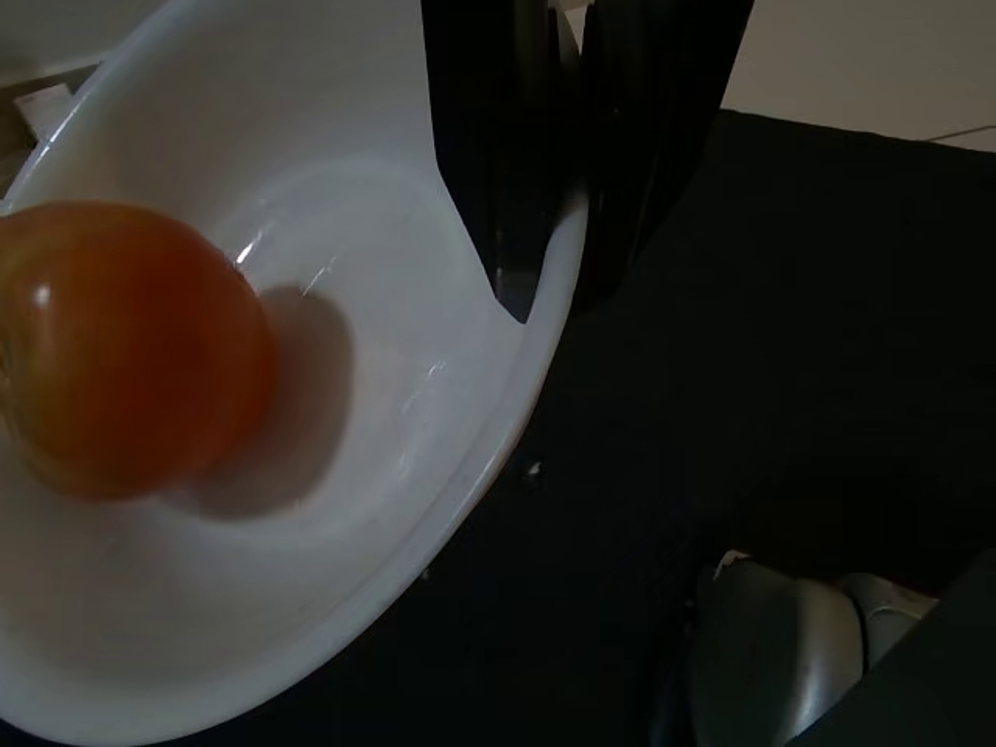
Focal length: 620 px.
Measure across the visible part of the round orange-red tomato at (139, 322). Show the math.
Actual span: about 5.8 cm
Edge pixels: (139, 207), (139, 495)
Apparent span = 495 - 207 = 288 px
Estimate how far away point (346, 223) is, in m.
0.153
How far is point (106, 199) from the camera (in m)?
0.166
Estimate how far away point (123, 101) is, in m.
0.160
